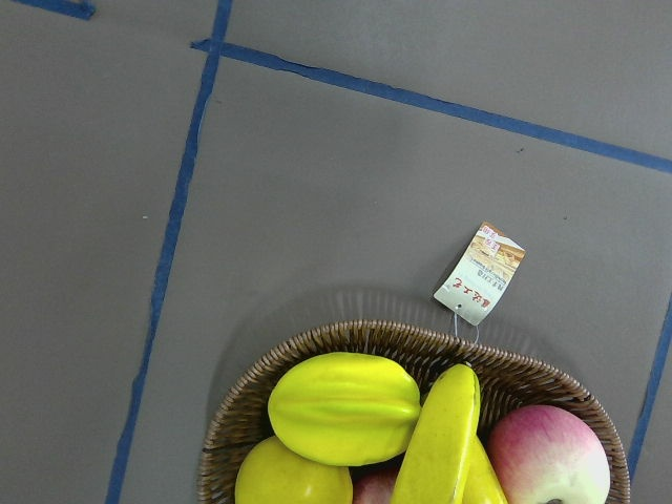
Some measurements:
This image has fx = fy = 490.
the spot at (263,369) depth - 32.8 centimeters
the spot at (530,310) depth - 38.5 centimeters
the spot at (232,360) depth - 36.9 centimeters
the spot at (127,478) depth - 36.8 centimeters
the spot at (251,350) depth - 36.9 centimeters
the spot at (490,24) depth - 36.9 centimeters
